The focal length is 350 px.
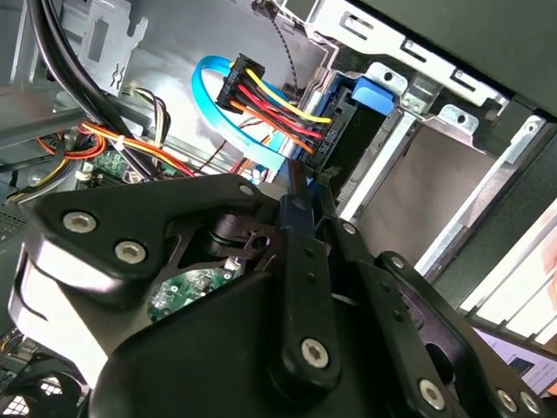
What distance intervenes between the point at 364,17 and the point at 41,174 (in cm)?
31.8

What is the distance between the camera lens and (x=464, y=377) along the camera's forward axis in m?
0.086

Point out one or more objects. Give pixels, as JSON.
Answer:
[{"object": "plugged cables", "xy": [274, 104]}]

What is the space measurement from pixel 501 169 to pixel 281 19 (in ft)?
0.679

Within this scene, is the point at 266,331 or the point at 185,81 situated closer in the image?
the point at 266,331

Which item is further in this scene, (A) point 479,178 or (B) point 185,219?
(A) point 479,178

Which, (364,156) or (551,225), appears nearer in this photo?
(364,156)

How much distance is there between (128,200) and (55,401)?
0.335 m

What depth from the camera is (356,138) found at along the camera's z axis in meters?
0.152

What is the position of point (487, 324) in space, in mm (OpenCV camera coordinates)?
(231, 129, 375)

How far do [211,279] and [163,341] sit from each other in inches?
11.63

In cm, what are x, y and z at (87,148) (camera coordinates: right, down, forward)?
(-15.9, -4.9, 28.6)

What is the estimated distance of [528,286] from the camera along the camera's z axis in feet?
1.164

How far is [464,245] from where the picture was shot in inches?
5.83

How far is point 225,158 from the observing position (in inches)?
12.57

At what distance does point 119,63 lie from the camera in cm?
23.4

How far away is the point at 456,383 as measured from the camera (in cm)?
8.7

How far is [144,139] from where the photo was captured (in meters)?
0.302
